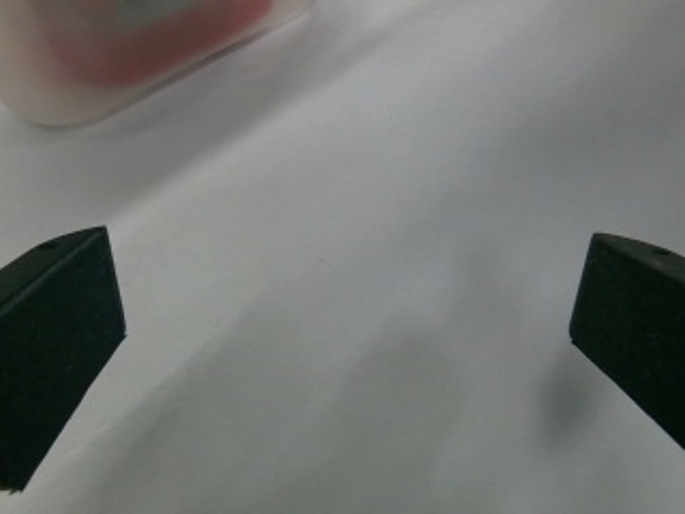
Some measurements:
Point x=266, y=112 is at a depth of 16.2 centimetres.
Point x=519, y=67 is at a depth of 17.5 centimetres.
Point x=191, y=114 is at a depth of 16.1 centimetres.
